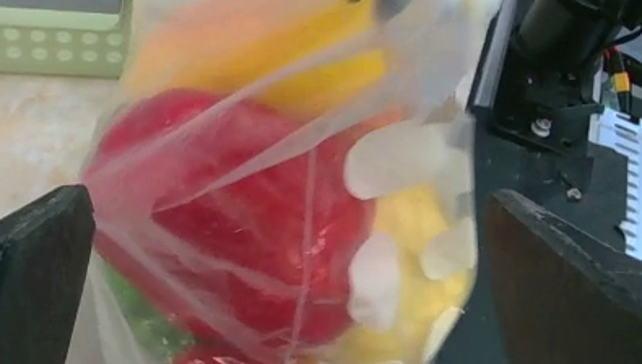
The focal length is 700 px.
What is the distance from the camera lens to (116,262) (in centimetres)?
19.5

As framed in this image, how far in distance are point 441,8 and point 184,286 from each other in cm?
11.1

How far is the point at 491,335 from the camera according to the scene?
39.9 cm

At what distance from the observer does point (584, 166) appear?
1.592 feet

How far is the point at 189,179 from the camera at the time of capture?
175 mm

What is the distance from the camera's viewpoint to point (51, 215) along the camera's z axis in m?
0.125

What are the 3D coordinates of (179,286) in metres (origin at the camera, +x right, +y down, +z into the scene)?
(-0.038, 0.028, 0.190)

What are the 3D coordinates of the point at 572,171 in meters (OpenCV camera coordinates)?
(0.167, -0.008, 0.480)

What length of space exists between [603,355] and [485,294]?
32.3 centimetres

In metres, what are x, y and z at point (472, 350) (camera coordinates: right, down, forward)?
(0.080, 0.089, 0.391)

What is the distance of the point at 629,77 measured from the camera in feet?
1.854

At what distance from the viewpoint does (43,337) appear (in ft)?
0.402

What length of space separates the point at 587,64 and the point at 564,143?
67 mm

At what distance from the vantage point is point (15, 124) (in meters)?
0.405

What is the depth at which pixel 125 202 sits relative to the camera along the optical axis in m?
0.185
